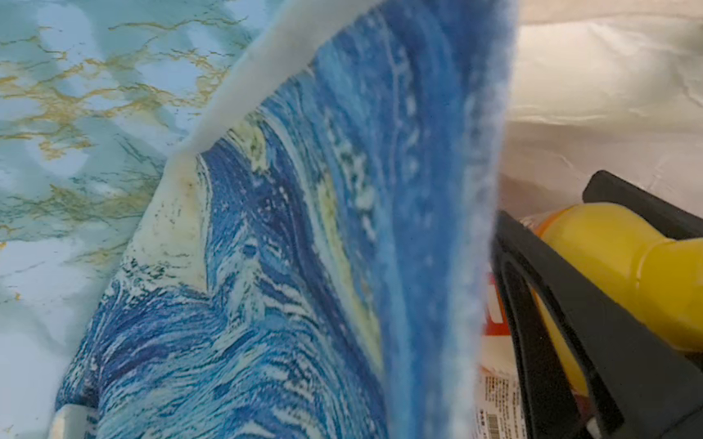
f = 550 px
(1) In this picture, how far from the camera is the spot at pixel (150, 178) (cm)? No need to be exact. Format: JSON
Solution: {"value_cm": 30}
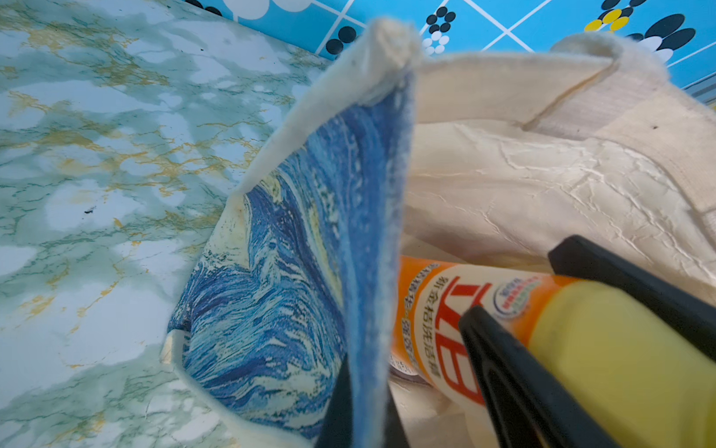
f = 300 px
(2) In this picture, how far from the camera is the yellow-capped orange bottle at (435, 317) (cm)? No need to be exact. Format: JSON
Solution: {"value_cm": 13}
